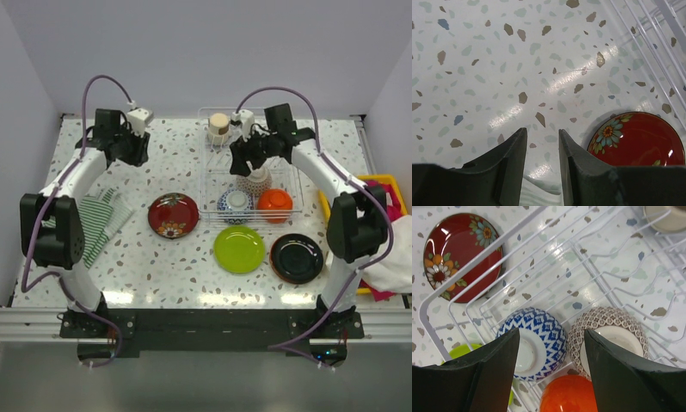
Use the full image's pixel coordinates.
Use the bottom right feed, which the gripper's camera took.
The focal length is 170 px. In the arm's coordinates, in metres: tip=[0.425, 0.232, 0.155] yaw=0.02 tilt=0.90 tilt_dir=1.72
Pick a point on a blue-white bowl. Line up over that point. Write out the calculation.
Blue-white bowl: at (544, 324)
Where the gripper would land: (563, 323)
Offset right in the image ≈ -0.023 m
Offset up in the image ≈ 0.001 m
Image right, in the arm's axes = (cos(yaw), sin(yaw)) = (cos(0.02), sin(0.02)) = (1.000, 0.020)
Image up, in the arm's axes = (-sin(yaw), cos(yaw)) = (-0.020, 1.000)
Move = offset right × image right + offset up × image up = -0.023 × (1.000, 0.020) + 0.001 × (-0.020, 1.000) = (-0.023, 0.001) m
Target = tip + move = (0.425, 0.232) + (-0.023, 0.001) = (0.402, 0.233) m
Distance to move = √((-0.023)² + 0.001²) = 0.023 m
Lined up to begin with (within 0.02 m)? 0.023 ≥ 0.02, so no
